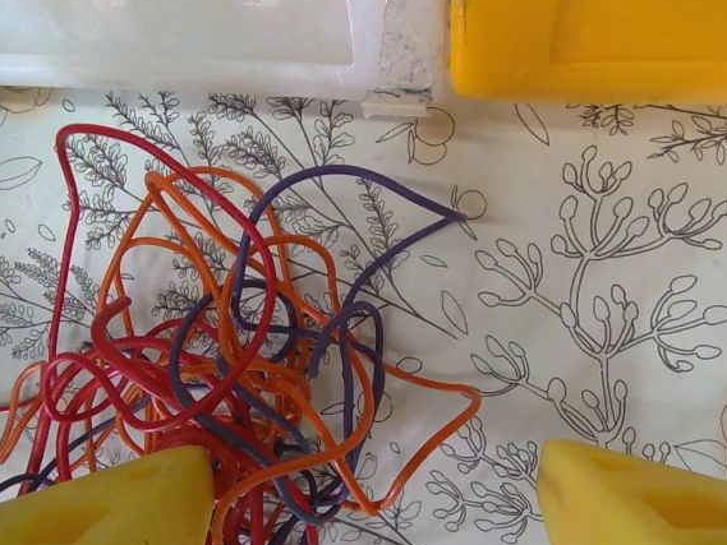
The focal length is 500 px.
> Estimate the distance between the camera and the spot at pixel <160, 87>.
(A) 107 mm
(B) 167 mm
A
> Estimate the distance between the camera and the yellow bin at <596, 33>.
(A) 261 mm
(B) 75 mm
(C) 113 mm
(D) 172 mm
B
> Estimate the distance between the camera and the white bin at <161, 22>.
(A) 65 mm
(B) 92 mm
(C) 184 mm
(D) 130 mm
B
